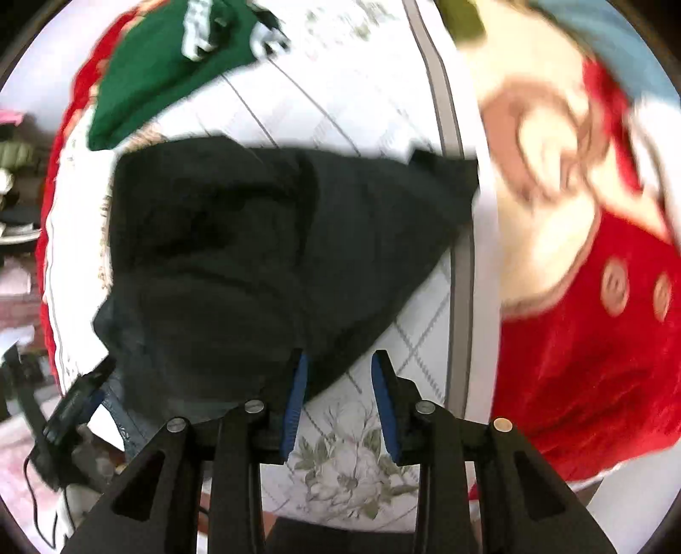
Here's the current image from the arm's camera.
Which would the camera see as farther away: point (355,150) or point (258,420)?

point (355,150)

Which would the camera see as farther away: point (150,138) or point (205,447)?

point (150,138)

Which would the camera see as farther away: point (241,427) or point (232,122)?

point (232,122)

